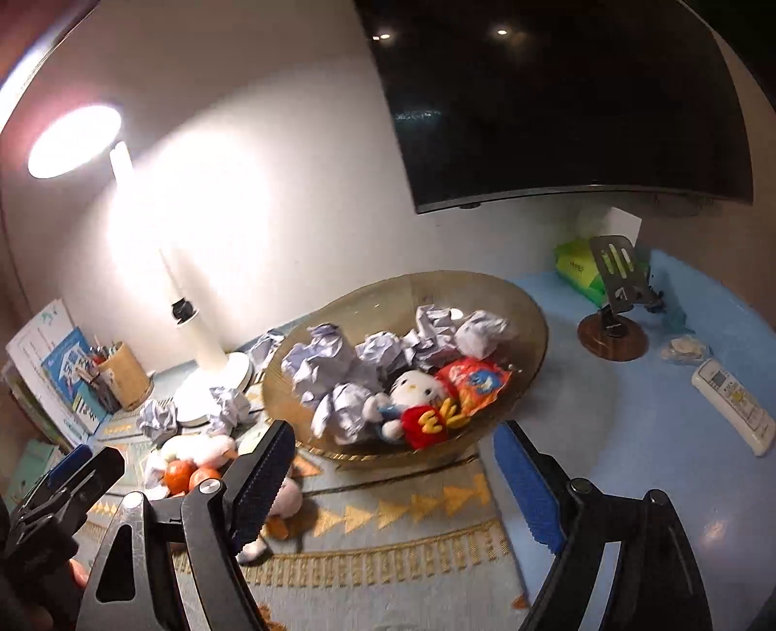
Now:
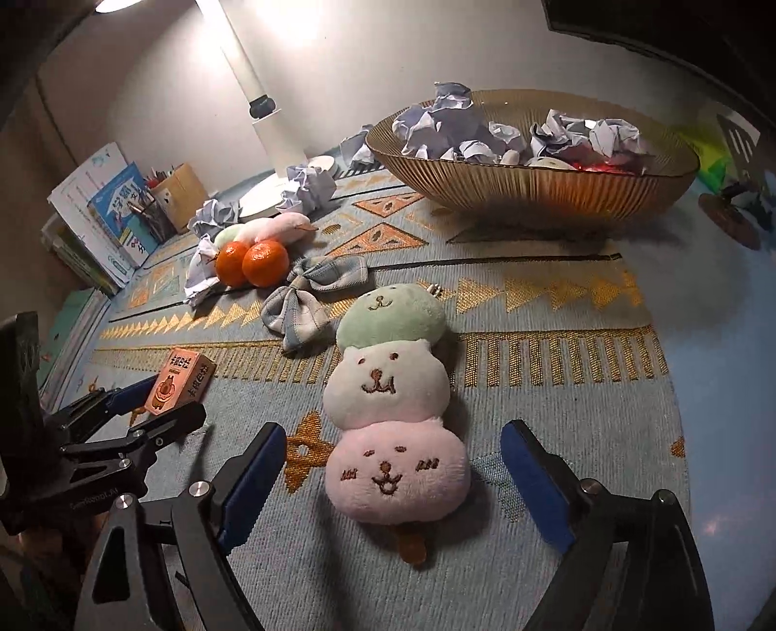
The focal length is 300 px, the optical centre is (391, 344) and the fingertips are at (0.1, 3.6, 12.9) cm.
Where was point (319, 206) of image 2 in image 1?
[240, 422]
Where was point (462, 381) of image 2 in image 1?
[351, 582]
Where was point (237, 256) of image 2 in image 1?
[182, 478]
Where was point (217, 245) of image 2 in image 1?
[163, 459]
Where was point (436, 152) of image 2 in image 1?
[317, 397]
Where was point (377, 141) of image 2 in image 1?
[272, 380]
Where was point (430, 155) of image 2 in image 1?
[312, 398]
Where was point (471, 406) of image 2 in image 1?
[358, 599]
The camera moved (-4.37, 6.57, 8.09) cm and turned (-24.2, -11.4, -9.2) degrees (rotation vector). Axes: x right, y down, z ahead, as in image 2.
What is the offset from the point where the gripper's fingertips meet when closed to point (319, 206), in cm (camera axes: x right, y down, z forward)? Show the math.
Match in image 1: (240, 422)
Lens distortion: too large to triangulate
Estimated depth: about 27.8 cm
Right of the camera: about -7.4 cm
Down from the camera: about -14.2 cm
Offset = (right, down, depth) - fingertips = (-7.4, -14.2, 27.8) - (0.1, 3.6, 12.9) = (-7.5, -17.8, 14.9) cm
Would closing now pinch that exact spot? no
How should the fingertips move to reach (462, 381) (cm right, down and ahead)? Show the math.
Match in image 1: (351, 582)
Lens distortion: too large to triangulate
Estimated depth: about 13.8 cm
Right of the camera = (x - centre x) * depth / focal length = (462 - 391) * 13.8 / 300 = 3.3 cm
Down from the camera = (y - centre y) * depth / focal length = (381 - 344) * 13.8 / 300 = 1.7 cm
Offset = (right, down, depth) - fingertips = (3.3, 1.7, 13.8) - (0.1, 3.6, 12.9) = (3.2, -1.9, 0.9) cm
Would closing now pinch that exact spot? maybe
